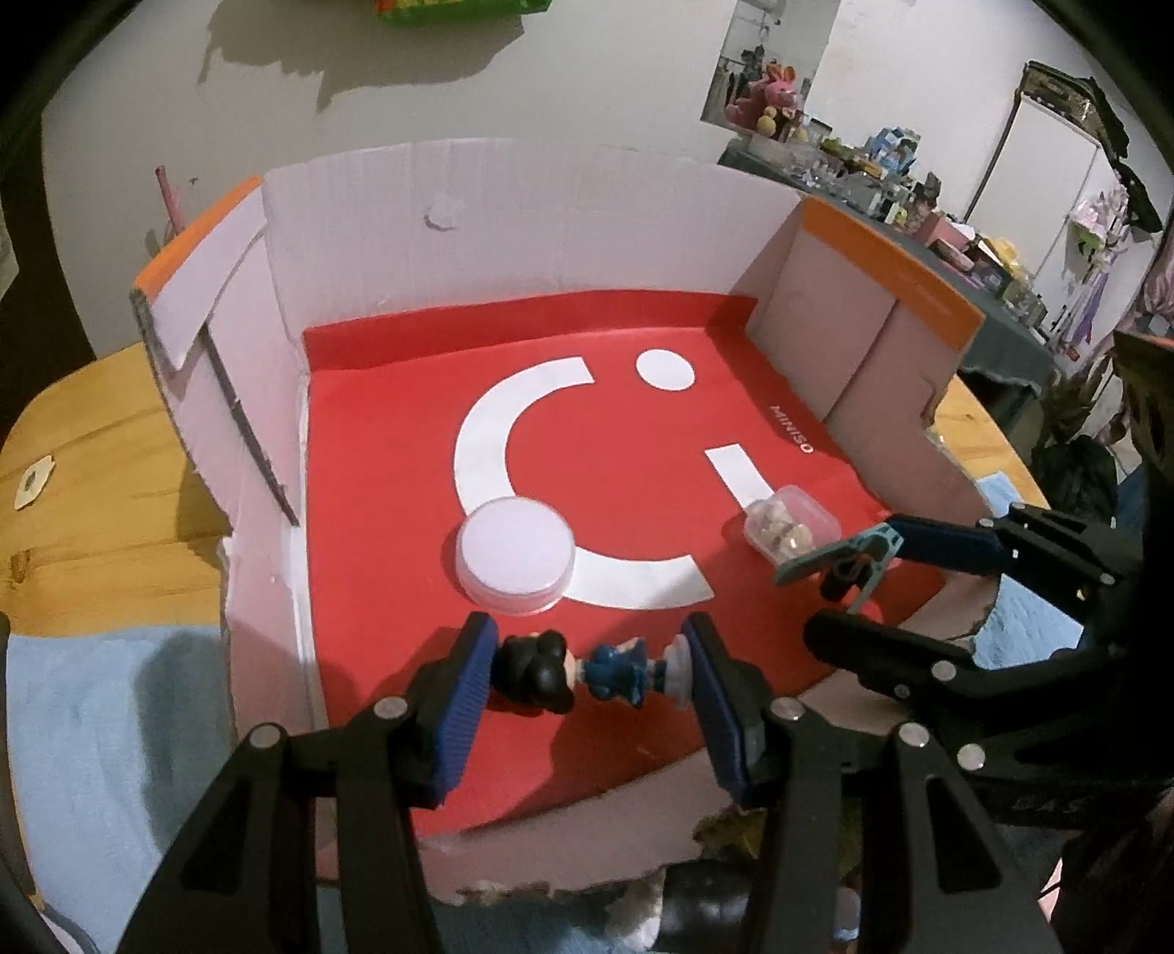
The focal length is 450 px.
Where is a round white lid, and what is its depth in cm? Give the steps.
Location: (516, 555)
Opposite edges: (454, 547), (574, 565)
Size in pixels = √((574 − 454)² + (565 − 547)²) = 121 px
Real size ≈ 3.8 cm
Depth = focal length × real size / size in pixels = 450 × 3.8 / 121 = 14.1 cm
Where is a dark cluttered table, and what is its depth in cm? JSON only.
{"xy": [918, 213], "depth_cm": 79.9}
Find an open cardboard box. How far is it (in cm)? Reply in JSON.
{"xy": [514, 221], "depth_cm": 16.5}
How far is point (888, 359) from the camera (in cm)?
18.4
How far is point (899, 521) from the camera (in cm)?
14.9
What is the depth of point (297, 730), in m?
0.094
